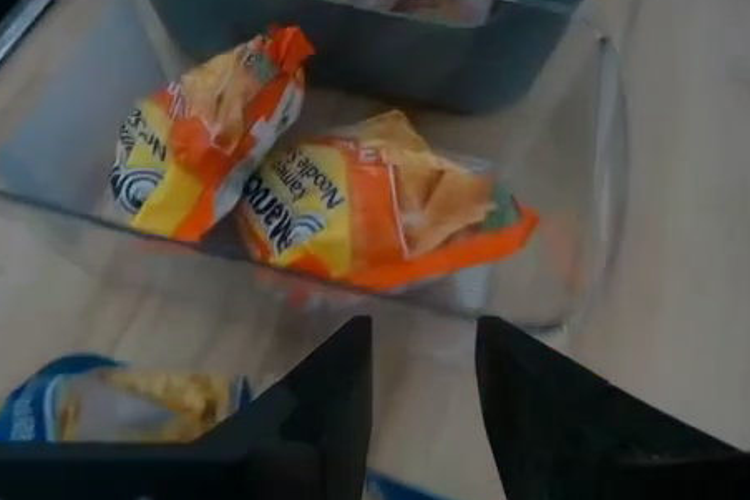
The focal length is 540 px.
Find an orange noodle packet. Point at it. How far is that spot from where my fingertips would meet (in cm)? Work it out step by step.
Where the fingertips would meet: pixel (433, 346), depth ≈ 11.0 cm
Orange noodle packet: pixel (367, 213), depth ≈ 20.9 cm
Forward = object depth - fingertip depth = 20.9 - 11.0 = 9.9 cm
Right of the fingertips ≈ -1.6 cm
Down from the fingertips ≈ -3.4 cm
Total distance = sqrt(forward^2 + right^2 + down^2) = sqrt(9.9^2 + (-1.6)^2 + (-3.4)^2) = 10.6 cm
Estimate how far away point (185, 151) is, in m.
0.214
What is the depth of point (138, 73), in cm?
32.7
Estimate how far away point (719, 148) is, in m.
0.346
